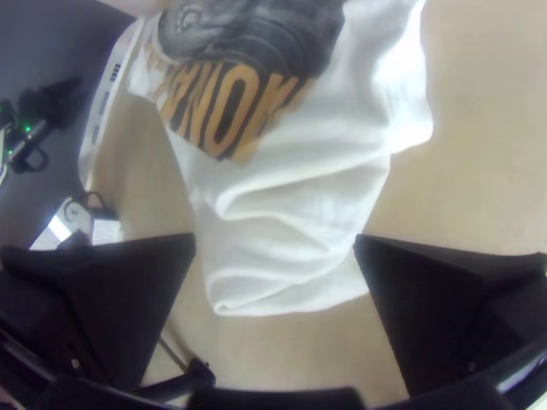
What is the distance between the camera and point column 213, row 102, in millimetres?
Around 284 mm
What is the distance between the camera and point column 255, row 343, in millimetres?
Around 240 mm
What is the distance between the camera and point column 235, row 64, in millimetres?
Around 264 mm
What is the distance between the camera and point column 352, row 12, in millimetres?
Around 168 mm
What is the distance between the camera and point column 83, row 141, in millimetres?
Around 850 mm
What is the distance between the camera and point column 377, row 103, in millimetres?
Around 151 mm
